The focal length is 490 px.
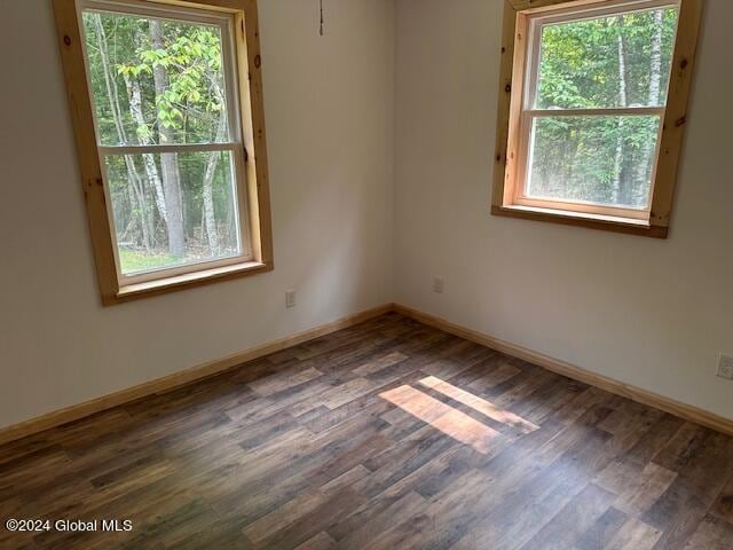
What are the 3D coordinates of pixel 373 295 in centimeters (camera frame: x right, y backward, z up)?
(6, -395, -16)

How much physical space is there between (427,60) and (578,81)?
3.48 feet

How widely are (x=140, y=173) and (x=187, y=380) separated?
1.23 metres

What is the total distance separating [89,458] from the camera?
90.0 inches

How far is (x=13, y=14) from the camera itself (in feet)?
6.88

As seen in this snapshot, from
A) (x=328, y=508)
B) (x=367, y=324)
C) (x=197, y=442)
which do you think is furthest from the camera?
(x=367, y=324)

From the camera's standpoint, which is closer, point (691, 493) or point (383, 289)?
point (691, 493)

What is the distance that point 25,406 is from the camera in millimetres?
2434

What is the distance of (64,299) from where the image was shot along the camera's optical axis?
2449 millimetres

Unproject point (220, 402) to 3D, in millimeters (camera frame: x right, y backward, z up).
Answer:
(-813, -2746, -711)

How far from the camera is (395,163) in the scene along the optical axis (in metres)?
3.79

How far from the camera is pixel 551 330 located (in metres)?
3.06

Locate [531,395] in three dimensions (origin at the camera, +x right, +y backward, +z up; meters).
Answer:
(0.94, -2.79, -0.68)

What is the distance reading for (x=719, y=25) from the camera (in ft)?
7.09

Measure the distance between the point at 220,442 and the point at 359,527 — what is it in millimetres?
868

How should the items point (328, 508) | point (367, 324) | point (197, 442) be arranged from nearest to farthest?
point (328, 508)
point (197, 442)
point (367, 324)

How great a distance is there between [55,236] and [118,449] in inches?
41.8

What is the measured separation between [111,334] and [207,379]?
627 mm

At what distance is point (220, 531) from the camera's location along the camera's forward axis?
187 centimetres

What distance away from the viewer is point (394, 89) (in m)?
3.65

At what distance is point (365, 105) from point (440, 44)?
64cm

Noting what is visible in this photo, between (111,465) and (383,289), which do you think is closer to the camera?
(111,465)

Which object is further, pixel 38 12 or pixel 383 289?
pixel 383 289
